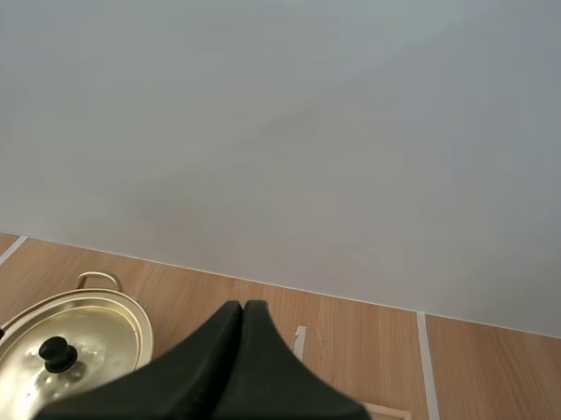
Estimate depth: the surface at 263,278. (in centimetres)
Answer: That's 52.1 centimetres.
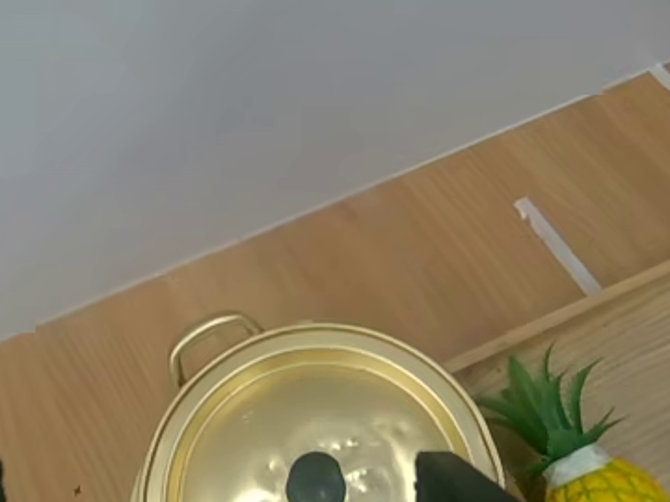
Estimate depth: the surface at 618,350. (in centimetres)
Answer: That's 44.5 centimetres.
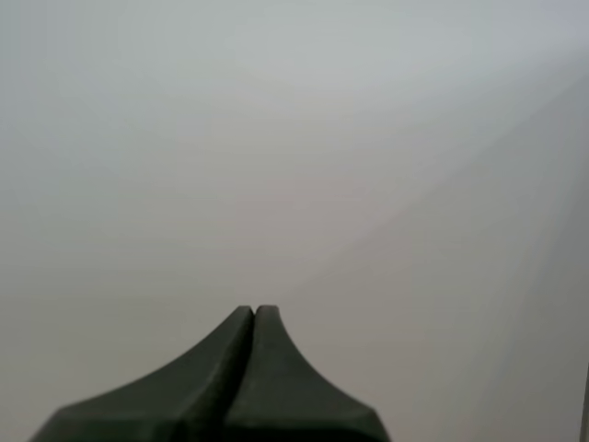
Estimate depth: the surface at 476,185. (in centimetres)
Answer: That's 40.9 centimetres.
